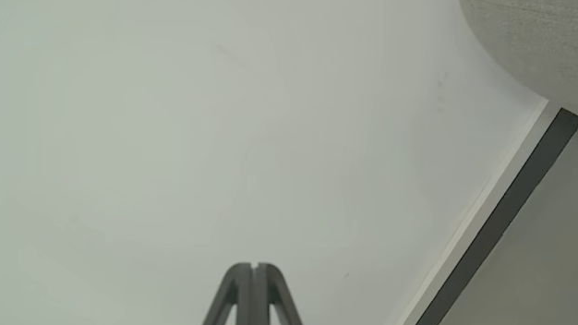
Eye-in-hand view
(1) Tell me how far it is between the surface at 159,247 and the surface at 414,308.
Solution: I'd say 42.0 centimetres.
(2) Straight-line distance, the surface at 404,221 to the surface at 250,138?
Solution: That's roughly 26.0 centimetres.
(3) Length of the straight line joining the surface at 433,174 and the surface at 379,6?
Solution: roughly 23.3 centimetres
